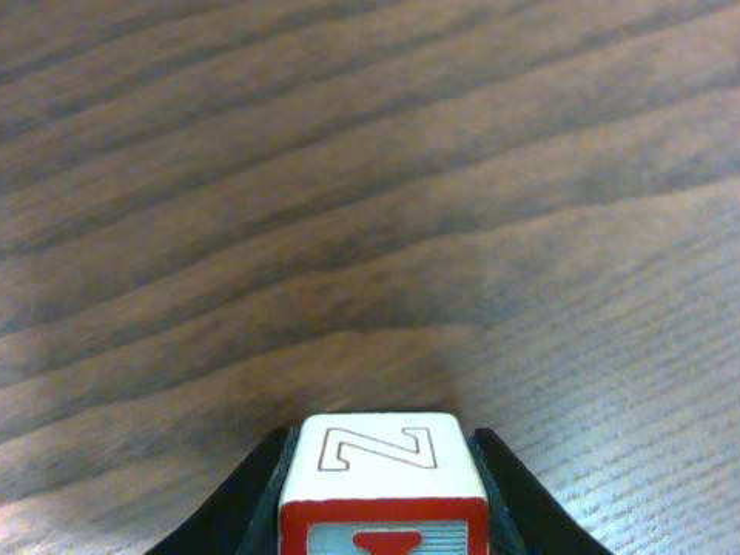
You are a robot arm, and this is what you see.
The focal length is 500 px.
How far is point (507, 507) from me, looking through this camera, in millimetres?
65 mm.
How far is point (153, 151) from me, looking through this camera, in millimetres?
93 mm.
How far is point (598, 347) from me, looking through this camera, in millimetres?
104 mm.
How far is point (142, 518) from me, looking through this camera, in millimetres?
101 mm.
